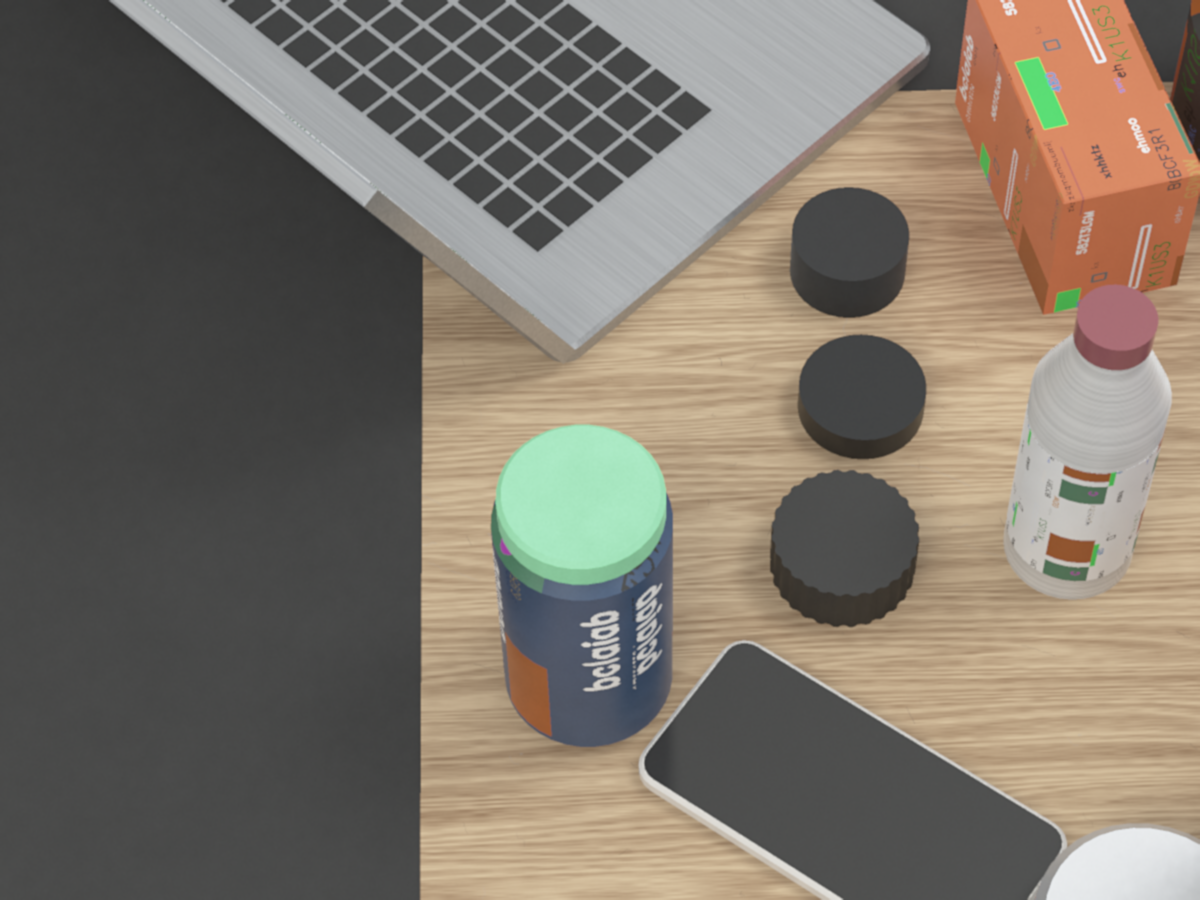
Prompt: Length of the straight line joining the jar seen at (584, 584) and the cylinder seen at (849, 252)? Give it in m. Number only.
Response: 0.27

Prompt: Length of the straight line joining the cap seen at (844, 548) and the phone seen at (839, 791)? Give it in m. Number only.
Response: 0.10

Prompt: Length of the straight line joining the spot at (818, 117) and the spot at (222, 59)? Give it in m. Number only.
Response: 0.28

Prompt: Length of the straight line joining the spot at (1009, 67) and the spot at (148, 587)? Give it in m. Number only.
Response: 0.43

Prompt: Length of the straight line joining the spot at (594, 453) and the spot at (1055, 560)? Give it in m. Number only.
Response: 0.22

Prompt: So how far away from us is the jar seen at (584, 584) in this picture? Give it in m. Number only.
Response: 1.09

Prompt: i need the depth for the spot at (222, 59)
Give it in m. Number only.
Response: 1.38

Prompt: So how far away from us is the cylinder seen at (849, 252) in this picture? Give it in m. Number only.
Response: 1.29

